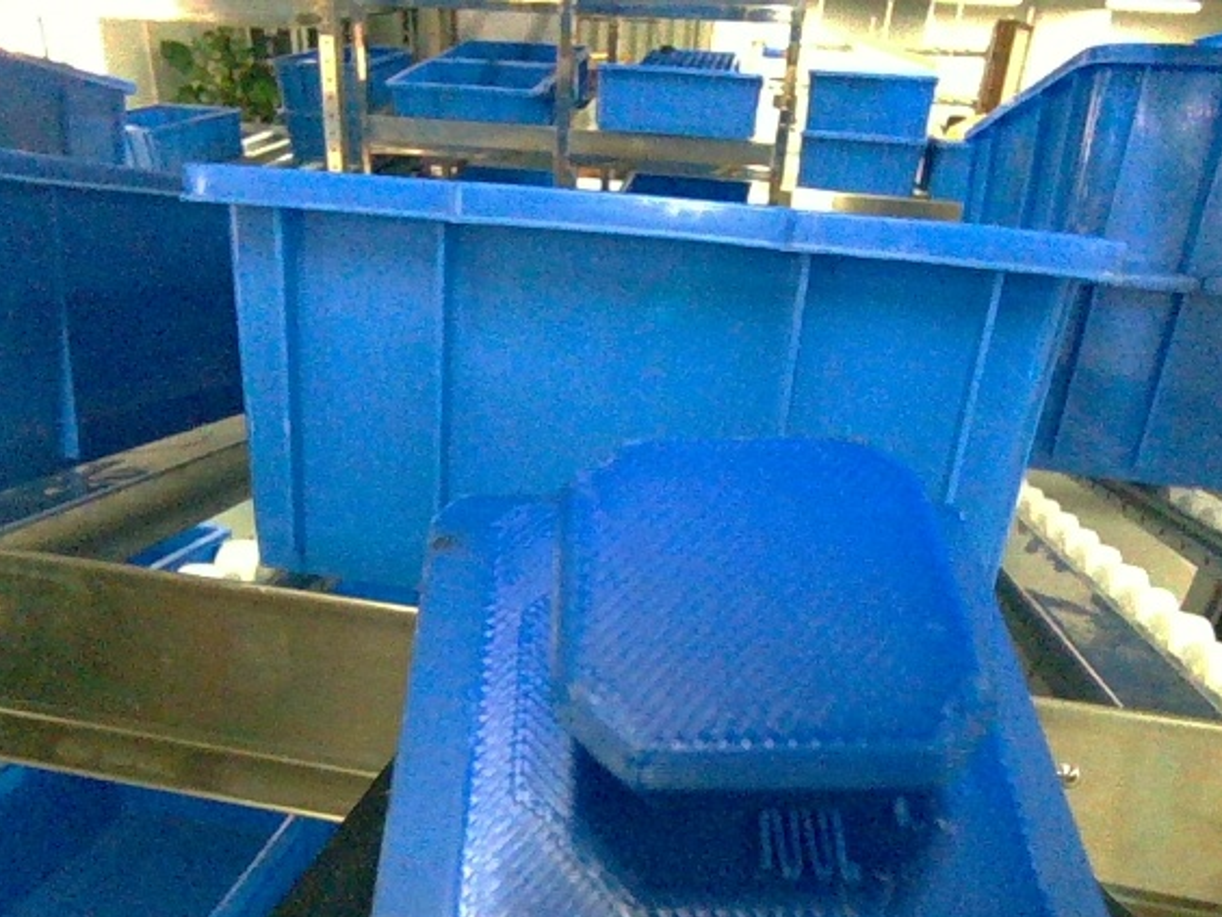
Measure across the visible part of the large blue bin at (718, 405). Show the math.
True size: about 30.8 cm
Edges: (244, 372), (1031, 427)
Apparent size = sqrt((1031 - 244)^2 + (427 - 372)^2) = 789 px
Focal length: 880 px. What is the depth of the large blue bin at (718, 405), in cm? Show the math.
Distance = focal length * true size / apparent size = 880 * 30.8 / 789 = 34.4 cm
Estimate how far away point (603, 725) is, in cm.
6.3
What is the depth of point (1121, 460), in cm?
72.3
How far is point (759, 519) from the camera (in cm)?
7.0
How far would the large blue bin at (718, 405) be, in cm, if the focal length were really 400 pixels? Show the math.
Distance = focal length * true size / apparent size = 400 * 30.8 / 789 = 15.6 cm
